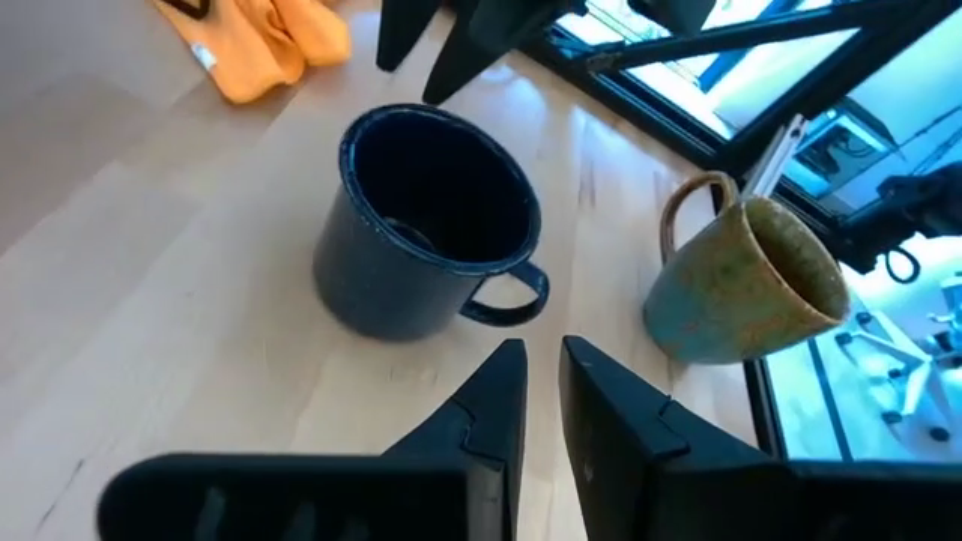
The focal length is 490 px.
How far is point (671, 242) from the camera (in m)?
0.41
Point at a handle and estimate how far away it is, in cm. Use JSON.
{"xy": [486, 314], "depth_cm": 27.9}
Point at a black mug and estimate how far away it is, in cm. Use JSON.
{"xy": [432, 227], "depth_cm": 29.1}
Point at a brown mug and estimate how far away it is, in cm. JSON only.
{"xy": [749, 292], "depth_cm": 30.2}
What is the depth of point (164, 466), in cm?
3.6
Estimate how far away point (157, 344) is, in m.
0.21
